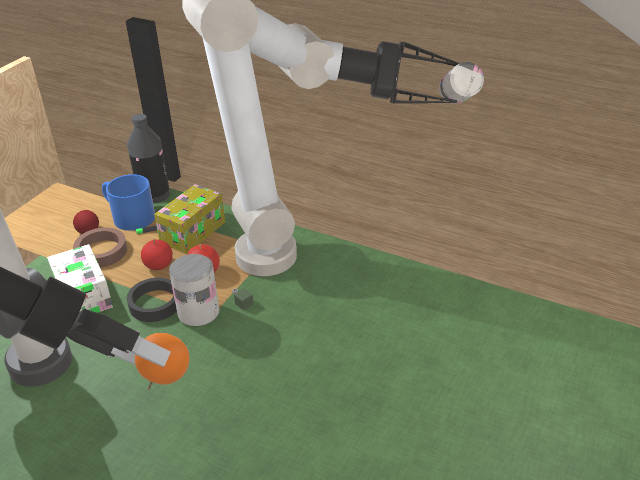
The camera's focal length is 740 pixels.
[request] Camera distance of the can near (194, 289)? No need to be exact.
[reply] Somewhere near 1.2 m.
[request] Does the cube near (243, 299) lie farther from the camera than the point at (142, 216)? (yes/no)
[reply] No
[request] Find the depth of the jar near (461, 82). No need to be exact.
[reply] Depth: 1.4 m.
